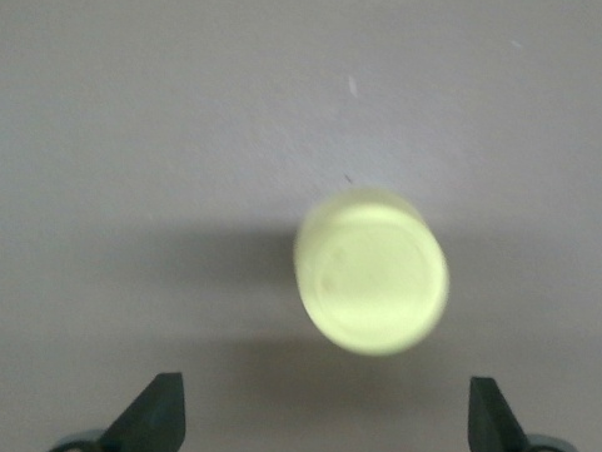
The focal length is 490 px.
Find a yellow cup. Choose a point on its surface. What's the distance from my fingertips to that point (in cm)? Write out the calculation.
Where the fingertips would meet: pixel (331, 387), depth ~ 16.4 cm
Yellow cup: pixel (369, 264), depth ~ 18.4 cm
Ahead = object depth - fingertip depth = 18.4 - 16.4 = 2.0 cm
Right of the fingertips ~ 1.3 cm
Down from the fingertips ~ -3.9 cm
Total distance = sqrt(ahead**2 + right**2 + down**2) = sqrt(2.0**2 + 1.3**2 + (-3.9)**2) = 4.6 cm
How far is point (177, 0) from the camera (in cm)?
26.0
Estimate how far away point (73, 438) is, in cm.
25.3
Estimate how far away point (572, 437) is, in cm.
27.2
